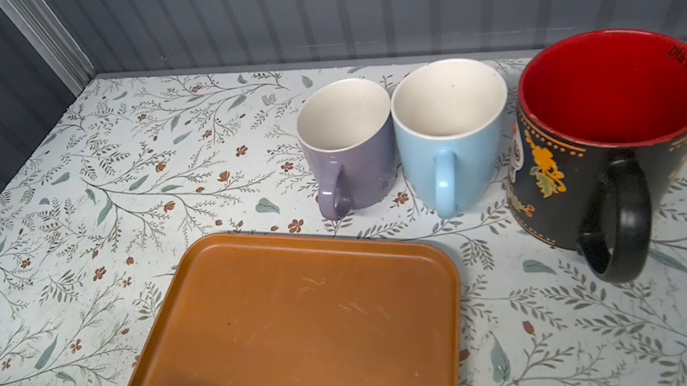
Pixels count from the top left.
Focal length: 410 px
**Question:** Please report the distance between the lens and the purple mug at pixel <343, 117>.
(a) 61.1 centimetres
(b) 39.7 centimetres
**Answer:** b

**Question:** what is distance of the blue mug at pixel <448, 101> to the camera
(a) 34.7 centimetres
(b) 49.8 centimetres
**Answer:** a

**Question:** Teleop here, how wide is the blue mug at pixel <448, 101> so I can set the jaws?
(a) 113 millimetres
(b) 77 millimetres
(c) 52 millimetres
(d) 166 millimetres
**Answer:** b

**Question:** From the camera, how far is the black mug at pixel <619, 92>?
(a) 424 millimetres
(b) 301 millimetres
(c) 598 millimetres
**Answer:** b

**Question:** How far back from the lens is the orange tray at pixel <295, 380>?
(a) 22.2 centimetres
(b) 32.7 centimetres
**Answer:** b

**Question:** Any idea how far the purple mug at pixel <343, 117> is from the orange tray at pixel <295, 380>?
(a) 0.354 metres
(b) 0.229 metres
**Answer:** b

